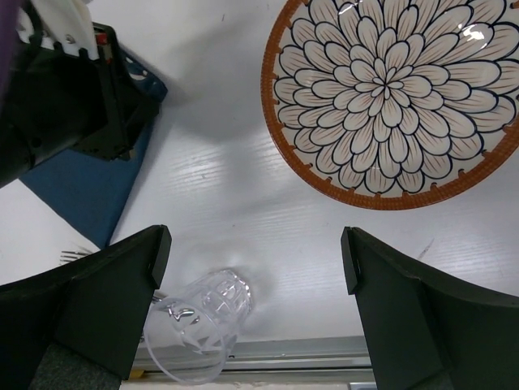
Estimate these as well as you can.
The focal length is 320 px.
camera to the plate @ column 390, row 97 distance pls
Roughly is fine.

around 0.27 m

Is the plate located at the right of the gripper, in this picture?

yes

